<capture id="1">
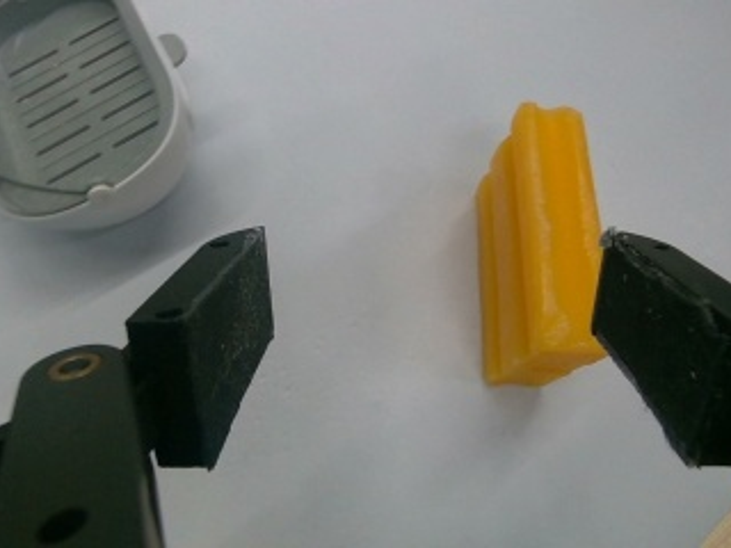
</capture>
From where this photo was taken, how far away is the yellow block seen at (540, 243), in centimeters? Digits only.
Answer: 17.9
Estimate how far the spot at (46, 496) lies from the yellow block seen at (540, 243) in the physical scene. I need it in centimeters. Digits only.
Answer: 16.2
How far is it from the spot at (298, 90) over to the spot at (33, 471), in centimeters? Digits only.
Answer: 26.3
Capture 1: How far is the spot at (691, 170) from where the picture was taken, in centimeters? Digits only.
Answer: 28.5
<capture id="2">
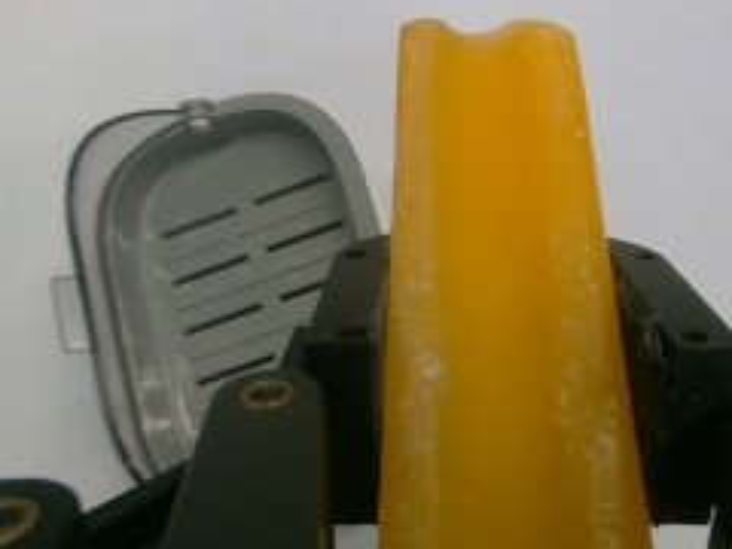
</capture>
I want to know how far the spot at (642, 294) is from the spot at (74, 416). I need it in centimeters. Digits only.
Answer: 20.1
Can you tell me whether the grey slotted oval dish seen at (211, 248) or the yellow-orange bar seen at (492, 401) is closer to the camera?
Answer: yellow-orange bar
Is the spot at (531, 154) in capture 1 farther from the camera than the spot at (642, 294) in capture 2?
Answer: Yep
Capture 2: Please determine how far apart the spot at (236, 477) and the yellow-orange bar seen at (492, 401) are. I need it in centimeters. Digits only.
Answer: 3.1
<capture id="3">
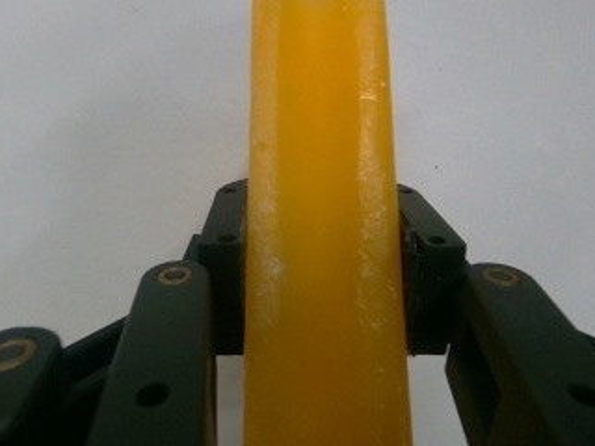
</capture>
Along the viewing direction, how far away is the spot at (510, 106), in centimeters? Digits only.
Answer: 18.0
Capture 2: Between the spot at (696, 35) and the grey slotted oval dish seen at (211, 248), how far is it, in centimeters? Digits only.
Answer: 23.0
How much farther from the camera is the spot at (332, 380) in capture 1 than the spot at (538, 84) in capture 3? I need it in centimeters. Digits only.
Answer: 3.6
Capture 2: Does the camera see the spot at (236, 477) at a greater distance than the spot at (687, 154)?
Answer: Nope
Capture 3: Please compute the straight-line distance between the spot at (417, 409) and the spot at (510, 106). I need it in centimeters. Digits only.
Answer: 13.4
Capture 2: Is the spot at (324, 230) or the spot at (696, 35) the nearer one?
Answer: spot at (324, 230)
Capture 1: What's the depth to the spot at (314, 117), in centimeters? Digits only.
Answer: 28.0
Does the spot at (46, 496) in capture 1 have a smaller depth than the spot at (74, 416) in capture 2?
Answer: Yep
